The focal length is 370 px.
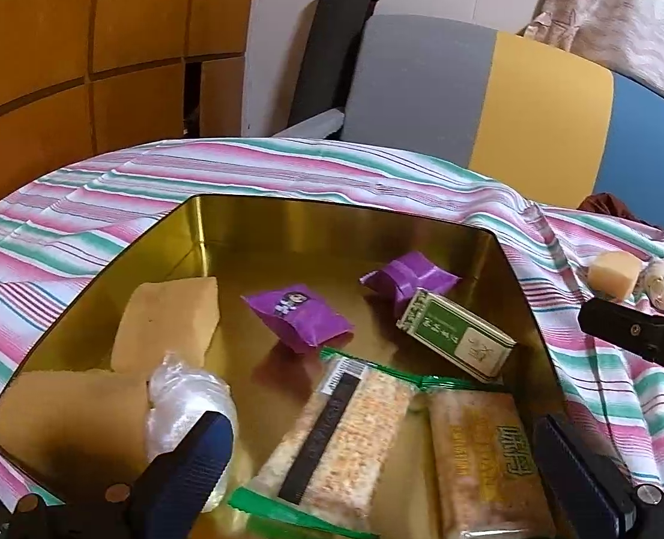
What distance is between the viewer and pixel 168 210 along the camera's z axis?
15.98 inches

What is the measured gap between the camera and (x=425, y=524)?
0.137 m

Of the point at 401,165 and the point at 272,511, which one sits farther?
the point at 401,165

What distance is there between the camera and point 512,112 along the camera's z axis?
0.864 metres

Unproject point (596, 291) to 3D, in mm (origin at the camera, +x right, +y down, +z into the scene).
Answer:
(289, 18, 329)

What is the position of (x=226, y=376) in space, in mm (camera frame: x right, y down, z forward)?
(-66, 64, 213)

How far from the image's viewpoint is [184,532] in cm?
6.9

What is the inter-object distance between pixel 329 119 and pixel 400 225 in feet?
2.414

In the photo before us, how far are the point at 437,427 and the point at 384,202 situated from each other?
320 millimetres

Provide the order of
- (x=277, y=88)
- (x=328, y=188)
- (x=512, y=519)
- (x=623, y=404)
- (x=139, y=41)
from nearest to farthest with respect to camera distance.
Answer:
(x=512, y=519)
(x=623, y=404)
(x=328, y=188)
(x=139, y=41)
(x=277, y=88)

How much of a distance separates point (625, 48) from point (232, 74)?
1344 millimetres

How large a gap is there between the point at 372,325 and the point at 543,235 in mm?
276

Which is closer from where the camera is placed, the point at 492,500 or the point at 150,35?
the point at 492,500

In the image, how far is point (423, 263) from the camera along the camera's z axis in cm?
27.1

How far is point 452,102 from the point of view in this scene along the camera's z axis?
35.79 inches

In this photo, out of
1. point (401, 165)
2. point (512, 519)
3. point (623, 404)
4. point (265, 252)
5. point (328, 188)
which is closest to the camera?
point (512, 519)

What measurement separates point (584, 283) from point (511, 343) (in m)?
0.227

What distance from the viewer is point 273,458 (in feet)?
0.459

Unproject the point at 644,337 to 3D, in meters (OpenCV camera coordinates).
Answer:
(0.128, 0.025, 0.109)

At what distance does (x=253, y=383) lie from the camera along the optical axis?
8.28 inches

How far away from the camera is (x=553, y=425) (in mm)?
85

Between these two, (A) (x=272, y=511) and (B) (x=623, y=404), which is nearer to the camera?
(A) (x=272, y=511)

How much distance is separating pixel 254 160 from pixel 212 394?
44.7 cm
